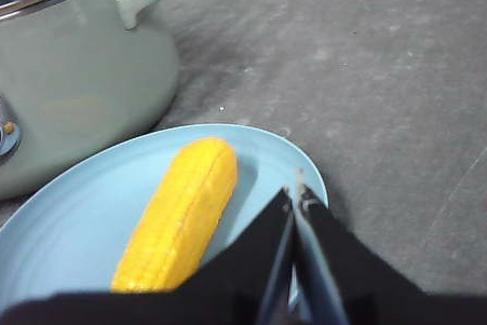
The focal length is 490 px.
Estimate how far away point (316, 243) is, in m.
0.096
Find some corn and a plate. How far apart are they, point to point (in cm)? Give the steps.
Corn: at (177, 224), depth: about 26.0 cm
Plate: at (63, 243), depth: about 30.8 cm
Offset across the image: about 8.7 cm
Depth offset = 30.8 - 26.0 = 4.8 cm
Total distance = sqrt(offset across the image^2 + depth offset^2) = sqrt(8.7^2 + 4.8^2) = 9.9 cm
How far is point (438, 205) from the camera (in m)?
0.293
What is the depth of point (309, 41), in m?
0.521
